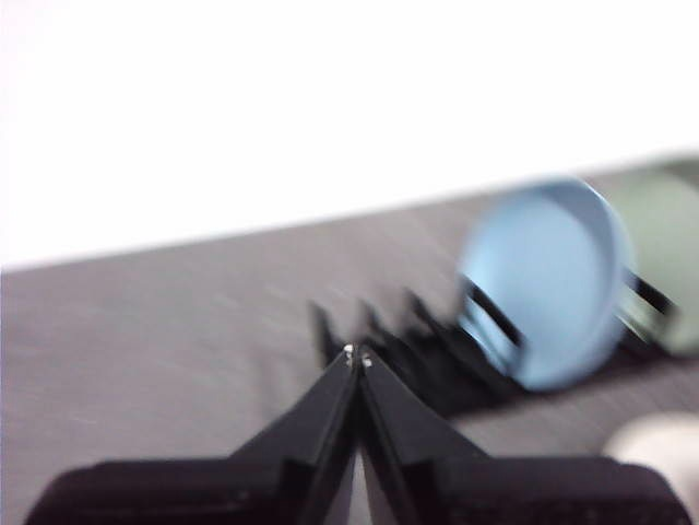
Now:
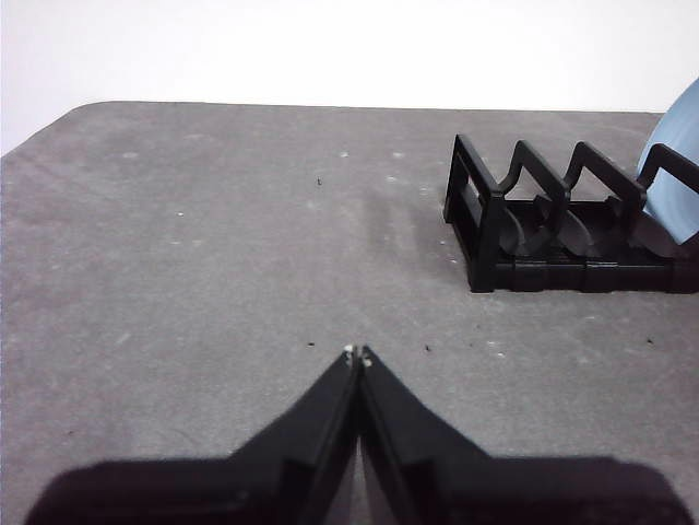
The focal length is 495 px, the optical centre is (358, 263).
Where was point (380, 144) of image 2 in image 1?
[256, 278]
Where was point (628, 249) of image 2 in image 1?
[457, 377]
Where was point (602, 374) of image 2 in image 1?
hidden
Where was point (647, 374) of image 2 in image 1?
hidden
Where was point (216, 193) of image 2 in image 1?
[108, 382]
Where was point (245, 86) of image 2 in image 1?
[118, 233]
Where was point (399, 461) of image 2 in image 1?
on the gripper
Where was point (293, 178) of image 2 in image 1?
[179, 344]
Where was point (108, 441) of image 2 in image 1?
out of view
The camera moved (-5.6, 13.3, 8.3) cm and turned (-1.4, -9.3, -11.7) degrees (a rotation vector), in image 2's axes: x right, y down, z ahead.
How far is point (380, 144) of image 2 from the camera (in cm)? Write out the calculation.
Match in image 1: (256, 278)
Lens distortion: small
Corrected for the turn = (256, 278) rotated by (1.4, 9.3, 11.7) degrees = (338, 253)
Shift in y = 253 - 144 = 109 px
Pixels from centre = 253 - 263 = -10 px
Depth = (focal length * move down - pixels from centre * move ahead) / shift = (495 * 13.3 - (-10) * 8.3) / 109 = (6583.5 - (-83)) / 109 = 6666.5 / 109 = 61.2 cm
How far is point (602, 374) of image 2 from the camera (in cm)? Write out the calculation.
Match in image 1: hidden, so can't triangulate
Estimated depth: about 29.6 cm
